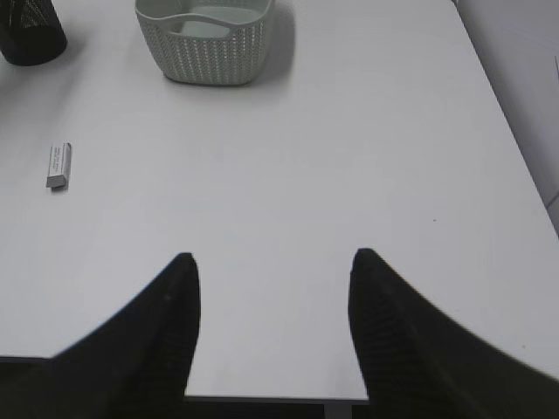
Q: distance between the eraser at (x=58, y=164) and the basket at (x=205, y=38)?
~19.6 cm
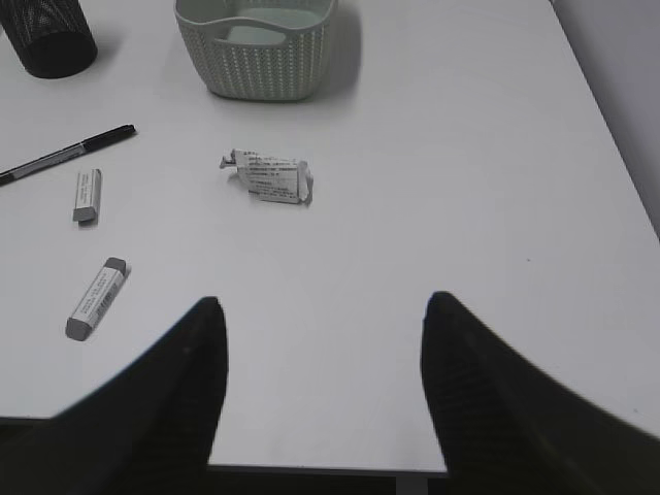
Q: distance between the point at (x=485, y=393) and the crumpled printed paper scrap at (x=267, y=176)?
~36.0 cm
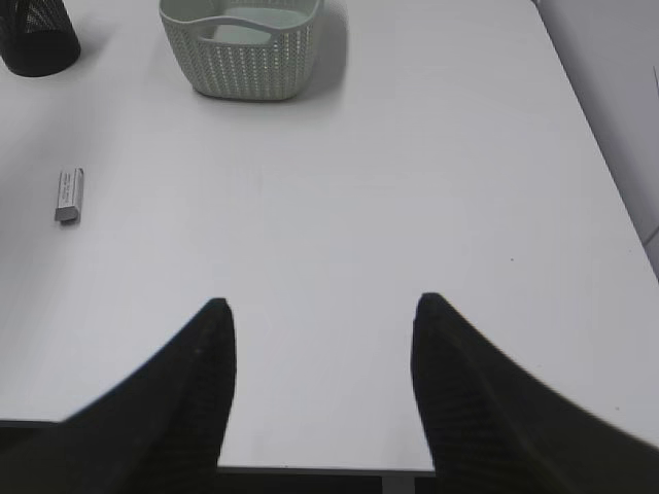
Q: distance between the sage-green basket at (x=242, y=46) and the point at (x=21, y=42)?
~23.6 cm
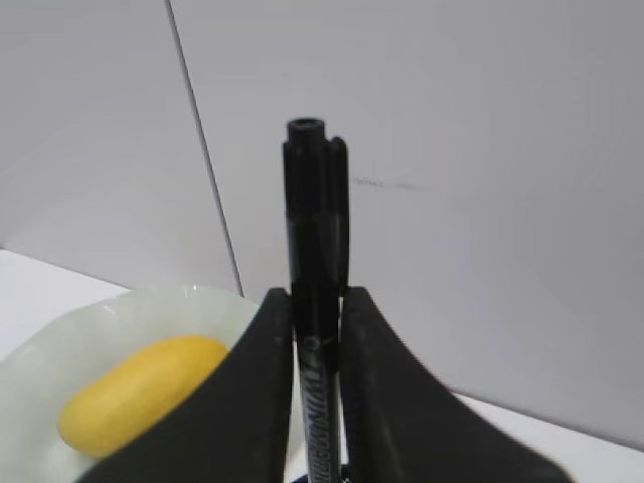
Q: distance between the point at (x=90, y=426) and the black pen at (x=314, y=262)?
~28.9 cm
